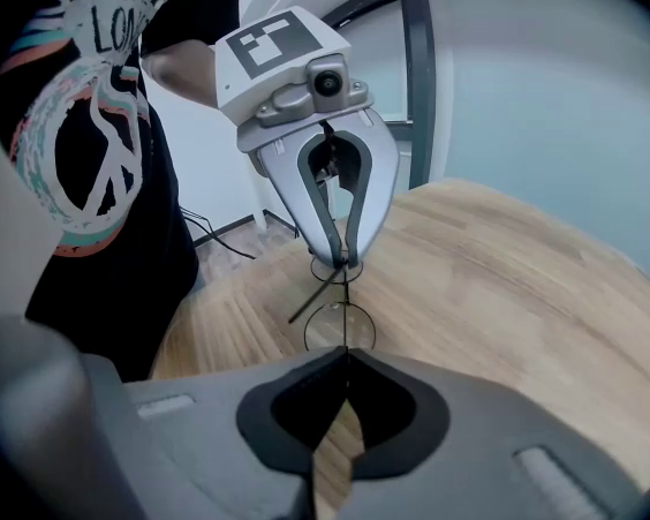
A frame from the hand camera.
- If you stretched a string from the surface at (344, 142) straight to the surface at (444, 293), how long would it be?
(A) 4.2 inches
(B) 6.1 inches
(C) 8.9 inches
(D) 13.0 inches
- (B)
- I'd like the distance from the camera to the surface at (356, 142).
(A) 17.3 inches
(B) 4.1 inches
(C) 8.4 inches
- (B)
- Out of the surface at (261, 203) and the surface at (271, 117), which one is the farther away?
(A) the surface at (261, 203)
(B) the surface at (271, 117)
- (A)
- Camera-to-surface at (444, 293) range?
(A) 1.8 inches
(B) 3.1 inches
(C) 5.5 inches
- (C)
